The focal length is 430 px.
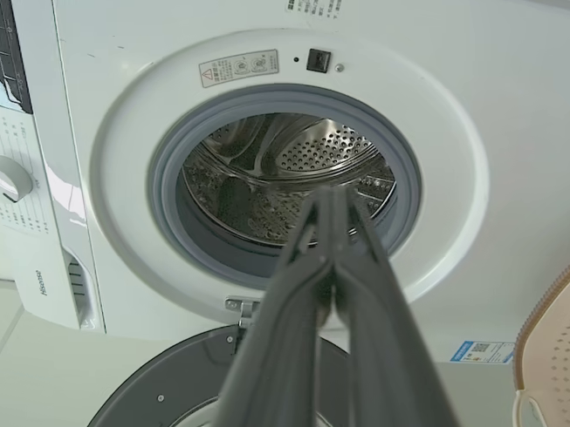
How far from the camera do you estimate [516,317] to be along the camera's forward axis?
2.246 ft

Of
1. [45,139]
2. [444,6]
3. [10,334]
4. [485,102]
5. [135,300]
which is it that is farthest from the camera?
[10,334]

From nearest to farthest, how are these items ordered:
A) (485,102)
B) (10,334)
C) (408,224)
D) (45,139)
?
(485,102) → (45,139) → (408,224) → (10,334)

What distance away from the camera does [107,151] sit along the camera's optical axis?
513mm

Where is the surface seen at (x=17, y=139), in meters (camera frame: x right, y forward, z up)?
(-0.299, 0.503, 0.083)

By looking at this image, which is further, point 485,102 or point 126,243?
point 126,243

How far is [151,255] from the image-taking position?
2.087 ft

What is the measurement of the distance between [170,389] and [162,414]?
0.099 ft

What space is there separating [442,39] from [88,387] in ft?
3.694

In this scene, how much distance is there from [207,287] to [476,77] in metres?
0.477

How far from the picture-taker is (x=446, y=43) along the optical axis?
15.28 inches

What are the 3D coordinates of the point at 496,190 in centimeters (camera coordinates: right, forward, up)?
(25.7, 50.6, 2.8)

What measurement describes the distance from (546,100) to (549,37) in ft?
0.233

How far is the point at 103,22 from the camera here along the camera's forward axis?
1.300 feet

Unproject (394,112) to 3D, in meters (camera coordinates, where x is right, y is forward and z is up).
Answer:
(0.120, 0.464, 0.112)

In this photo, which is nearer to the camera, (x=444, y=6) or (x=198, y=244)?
(x=444, y=6)

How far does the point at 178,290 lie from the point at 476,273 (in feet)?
1.443

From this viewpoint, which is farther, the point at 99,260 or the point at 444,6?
the point at 99,260

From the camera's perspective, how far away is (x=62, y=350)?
120.5cm

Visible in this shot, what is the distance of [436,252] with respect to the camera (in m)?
0.605

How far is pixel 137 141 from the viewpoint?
19.77 inches

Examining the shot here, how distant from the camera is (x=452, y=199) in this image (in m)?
0.539

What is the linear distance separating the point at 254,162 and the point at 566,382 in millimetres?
696
